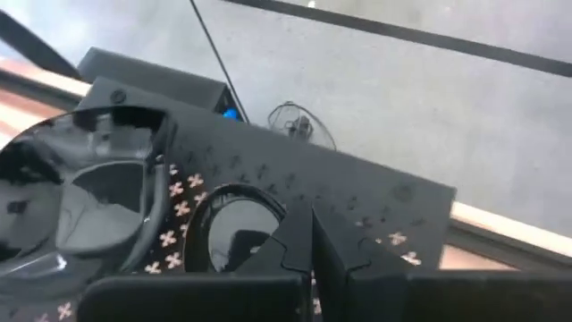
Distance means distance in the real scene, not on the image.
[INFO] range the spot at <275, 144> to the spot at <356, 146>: 1.042 metres
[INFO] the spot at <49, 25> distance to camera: 1.554 metres
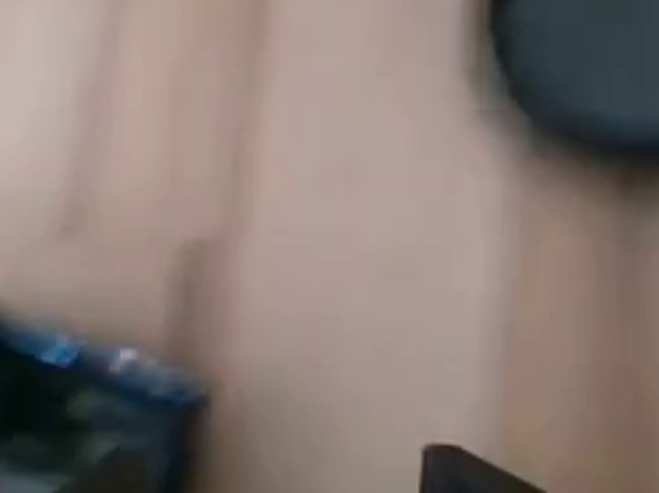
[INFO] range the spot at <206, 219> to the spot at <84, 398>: 0.038 metres
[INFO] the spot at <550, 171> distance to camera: 0.133 metres
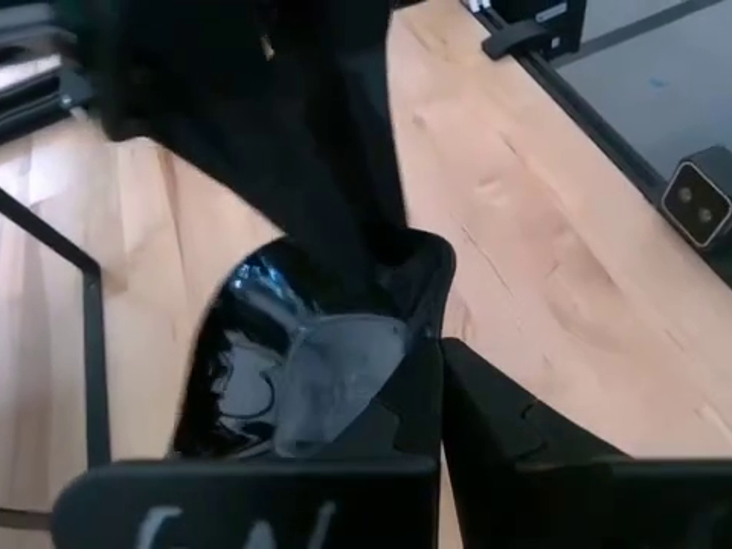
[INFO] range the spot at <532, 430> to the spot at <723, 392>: 0.274 metres
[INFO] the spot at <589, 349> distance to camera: 0.295 metres
